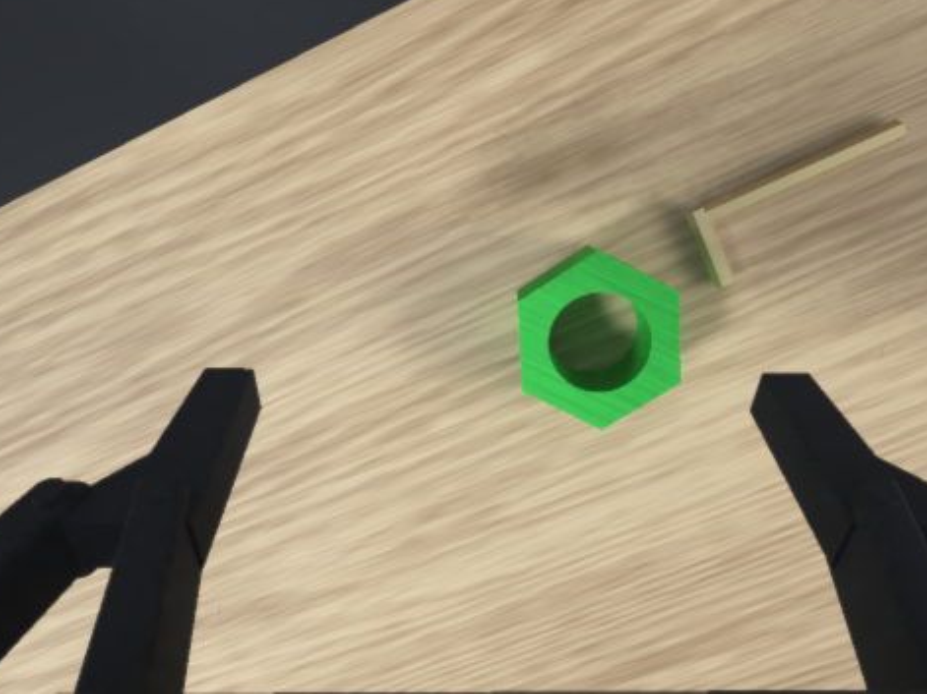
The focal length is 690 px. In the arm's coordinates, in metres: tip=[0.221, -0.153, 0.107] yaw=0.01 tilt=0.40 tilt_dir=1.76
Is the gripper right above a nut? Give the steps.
Nut: pixel (617, 380)
Going straight down, the gripper lands at: (509, 327)
Error right in the picture: about 0.027 m
Error up in the picture: about -0.010 m
Picture right, in the arm's axes = (cos(yaw), sin(yaw)) = (cos(0.01), sin(0.01)) = (1.000, 0.010)
Picture up, in the arm's axes = (-sin(yaw), cos(yaw)) = (-0.010, 1.000)
Move = error right * picture right + error up * picture up = 0.027 * (1.000, 0.010) + (-0.010) * (-0.010, 1.000) = (0.027, -0.010) m
Target = tip + move = (0.221, -0.153) + (0.027, -0.010) = (0.248, -0.163) m
Length of the move = sqrt(0.027^2 + (-0.010)^2) = 0.029 m
Lined up (within 0.02 m)? 0.029 >= 0.02, so no
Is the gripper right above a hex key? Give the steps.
Hex key: pixel (776, 187)
Going straight down, the gripper lands at: (509, 327)
Error right in the picture: about 0.065 m
Error up in the picture: about 0.037 m
Picture right, in the arm's axes = (cos(yaw), sin(yaw)) = (cos(0.01), sin(0.01)) = (1.000, 0.010)
Picture up, in the arm's axes = (-sin(yaw), cos(yaw)) = (-0.010, 1.000)
Move = error right * picture right + error up * picture up = 0.065 * (1.000, 0.010) + 0.037 * (-0.010, 1.000) = (0.065, 0.038) m
Target = tip + move = (0.221, -0.153) + (0.065, 0.038) = (0.286, -0.115) m
Length of the move = sqrt(0.065^2 + 0.038^2) = 0.075 m
Lined up (within 0.02 m)? 0.075 >= 0.02, so no
